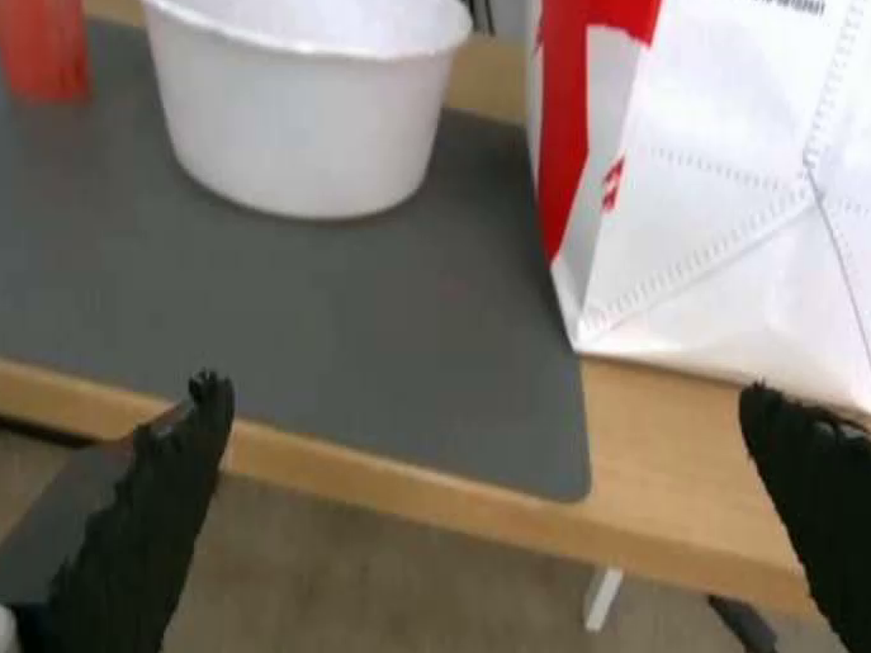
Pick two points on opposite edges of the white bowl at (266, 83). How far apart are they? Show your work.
Real size ~ 18.6 cm
Opposite edges: (157, 83), (448, 83)
Size in the image = 448 - 157 = 291 px
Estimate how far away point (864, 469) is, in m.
0.091
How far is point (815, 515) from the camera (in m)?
0.102
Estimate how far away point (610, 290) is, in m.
0.352
